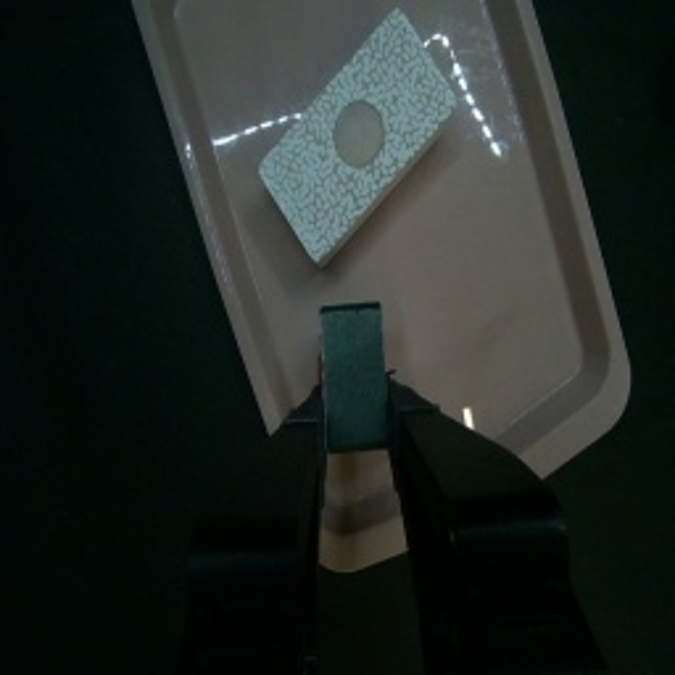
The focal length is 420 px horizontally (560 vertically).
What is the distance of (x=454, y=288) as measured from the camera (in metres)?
0.186

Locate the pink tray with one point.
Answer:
(541,291)

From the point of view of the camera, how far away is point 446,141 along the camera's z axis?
0.602 ft
